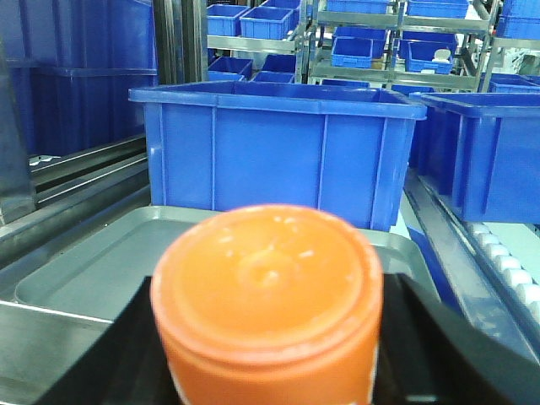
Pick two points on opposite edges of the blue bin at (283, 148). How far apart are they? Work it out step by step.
True size ≈ 32.7 cm
Edges: (147, 133), (405, 162)
Size in the image = √((405 − 147)² + (162 − 133)²) = 260 px
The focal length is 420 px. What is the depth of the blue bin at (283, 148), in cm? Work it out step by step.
Distance from the camera = focal length × true size / size in the image = 420 × 32.7 / 260 = 52.8 cm
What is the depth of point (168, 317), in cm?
7.9
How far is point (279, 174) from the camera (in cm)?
53.9
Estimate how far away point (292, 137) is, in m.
0.516
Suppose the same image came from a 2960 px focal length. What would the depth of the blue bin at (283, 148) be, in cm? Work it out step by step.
Distance from the camera = focal length × true size / size in the image = 2960 × 32.7 / 260 = 372.3 cm
